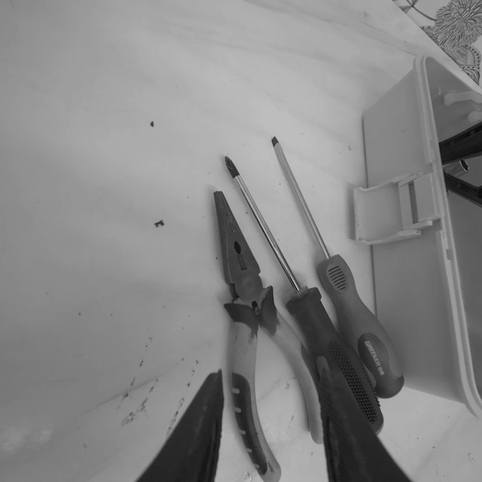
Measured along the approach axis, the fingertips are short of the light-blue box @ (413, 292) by 4 inches.
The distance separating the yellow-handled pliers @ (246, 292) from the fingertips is 3 inches.
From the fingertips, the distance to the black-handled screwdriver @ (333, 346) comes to 4 inches.
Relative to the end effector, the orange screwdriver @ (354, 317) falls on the right.
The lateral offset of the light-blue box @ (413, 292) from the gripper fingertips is 4 inches right.
